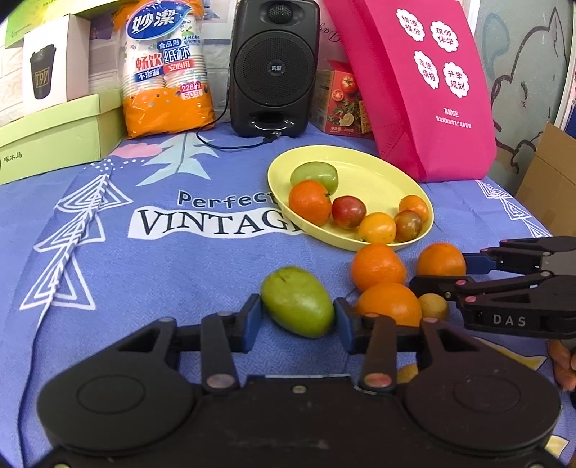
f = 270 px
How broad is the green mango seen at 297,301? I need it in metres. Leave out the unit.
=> 0.046
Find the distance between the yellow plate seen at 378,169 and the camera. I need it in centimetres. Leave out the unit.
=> 34.0
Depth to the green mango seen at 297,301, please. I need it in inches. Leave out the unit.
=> 5.3
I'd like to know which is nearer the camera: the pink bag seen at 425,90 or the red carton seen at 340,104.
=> pink bag
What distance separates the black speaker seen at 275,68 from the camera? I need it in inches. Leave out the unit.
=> 12.9
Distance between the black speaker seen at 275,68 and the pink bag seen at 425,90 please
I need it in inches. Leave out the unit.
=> 9.0
